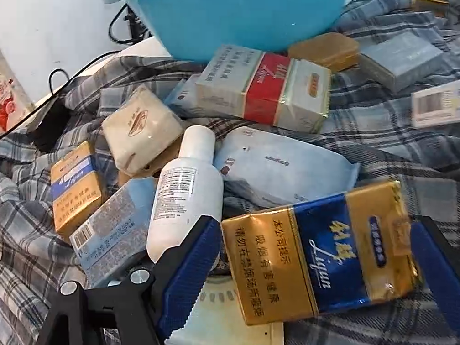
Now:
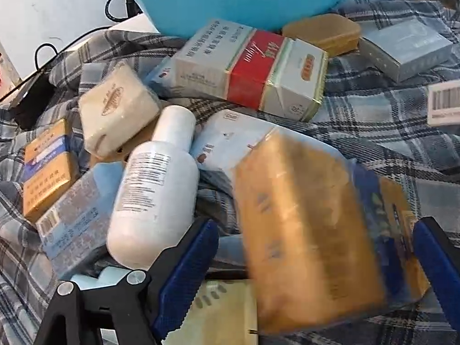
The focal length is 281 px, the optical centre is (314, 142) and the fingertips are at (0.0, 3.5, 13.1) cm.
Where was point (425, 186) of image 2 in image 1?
[422, 183]
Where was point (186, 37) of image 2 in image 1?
[199, 61]
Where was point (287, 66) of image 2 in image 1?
[295, 85]
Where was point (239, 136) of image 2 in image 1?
[257, 149]
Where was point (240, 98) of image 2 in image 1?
[255, 115]
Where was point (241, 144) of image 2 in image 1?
[259, 156]
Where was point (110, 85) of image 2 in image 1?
[134, 108]
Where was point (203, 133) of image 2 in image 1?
[223, 148]
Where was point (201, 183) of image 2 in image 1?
[225, 192]
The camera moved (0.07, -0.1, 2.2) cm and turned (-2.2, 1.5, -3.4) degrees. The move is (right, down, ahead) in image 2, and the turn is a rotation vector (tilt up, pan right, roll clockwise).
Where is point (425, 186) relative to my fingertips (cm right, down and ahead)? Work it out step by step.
Match in image 1: (422, 183)
Lens distortion: small
With the camera's turn undone = (422, 183) rotated by (2.2, -1.5, 3.4) degrees = (411, 178)
Disparity in x = 411 - 425 = -14 px
Pixels from centre = 411 - 314 = 97 px
Depth = (focal length × move right - pixels from centre × move ahead) / disparity = (281 × 0.07 - 97 × 2.2) / (-14) = (19.67 - 213.4) / (-14) = -193.73 / (-14) = 13.8 cm
Right of the camera ≈ 5.8 cm
Down from the camera ≈ 2.3 cm
Offset = (right, down, depth) - fingertips = (5.8, 2.3, 13.8) - (0.0, 3.5, 13.1) = (5.8, -1.2, 0.7) cm
Would closing now pinch that exact spot? no
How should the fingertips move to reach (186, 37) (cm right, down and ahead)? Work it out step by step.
Match in image 1: (199, 61)
Lens distortion: too large to triangulate
Depth by eye ≈ 21.0 cm
Right of the camera ≈ -10.9 cm
Down from the camera ≈ -9.0 cm
Offset = (right, down, depth) - fingertips = (-10.9, -9.0, 21.0) - (0.0, 3.5, 13.1) = (-10.9, -12.5, 7.9) cm
Would closing now pinch that exact spot? no
